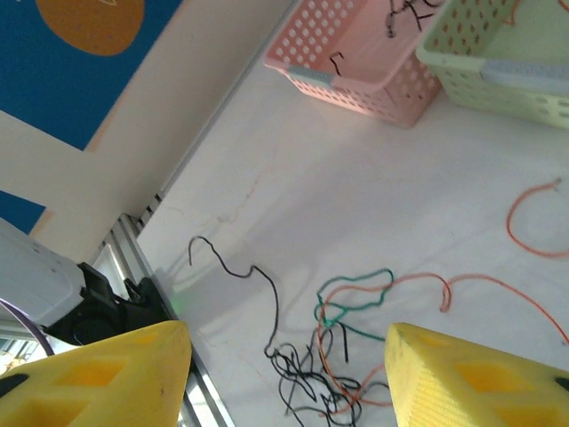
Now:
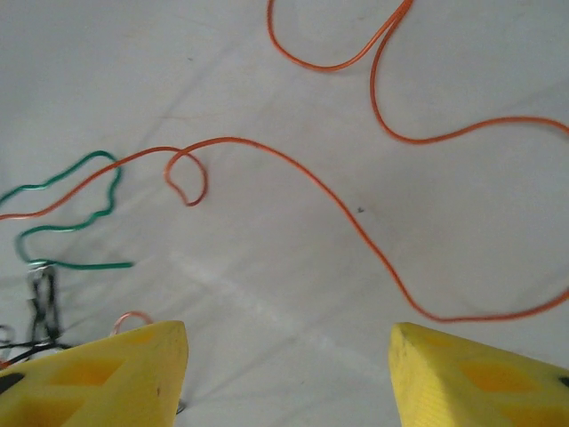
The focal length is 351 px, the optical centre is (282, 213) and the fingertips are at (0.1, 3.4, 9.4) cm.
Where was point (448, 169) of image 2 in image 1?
out of view
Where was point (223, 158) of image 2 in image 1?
[463, 290]
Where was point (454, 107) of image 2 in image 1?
out of view
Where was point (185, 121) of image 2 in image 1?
[441, 264]
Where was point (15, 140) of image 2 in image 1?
[331, 253]
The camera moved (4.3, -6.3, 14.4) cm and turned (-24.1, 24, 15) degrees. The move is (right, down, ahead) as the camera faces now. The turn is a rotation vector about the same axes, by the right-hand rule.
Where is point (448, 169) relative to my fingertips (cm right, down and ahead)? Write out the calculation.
In image 1: out of view, so can't triangulate
Estimated depth ~ 13.9 cm
Right of the camera = (x - centre x) * depth / focal length = (448 - 282) * 13.9 / 351 = 6.6 cm
Down from the camera = (y - centre y) * depth / focal length = (169 - 213) * 13.9 / 351 = -1.7 cm
Offset = (right, down, depth) - fingertips = (6.6, -1.7, 13.9) - (0.1, 3.4, 9.4) = (6.5, -5.1, 4.5) cm
Would the fingertips close on that exact spot? no
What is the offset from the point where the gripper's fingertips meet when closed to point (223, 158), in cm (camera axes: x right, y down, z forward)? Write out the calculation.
In image 1: (463, 290)
Lens distortion: small
With the camera's turn undone = (463, 290) rotated by (24.1, -24, -15) degrees = (297, 113)
Shift in x = 297 - 223 = 74 px
Pixels from centre = 297 - 282 = 15 px
Depth = (focal length * move right - pixels from centre * move ahead) / shift = (351 * 4.3 - 15 * 14.4) / 74 = (1509.3 - 216) / 74 = 1293.3 / 74 = 17.5 cm
Right of the camera = (x - centre x) * depth / focal length = (223 - 282) * 17.5 / 351 = -2.9 cm
Down from the camera = (y - centre y) * depth / focal length = (158 - 213) * 17.5 / 351 = -2.7 cm
Offset = (right, down, depth) - fingertips = (-2.9, -2.7, 17.5) - (0.1, 3.4, 9.4) = (-3.0, -6.1, 8.1) cm
Would the fingertips close on that exact spot? no
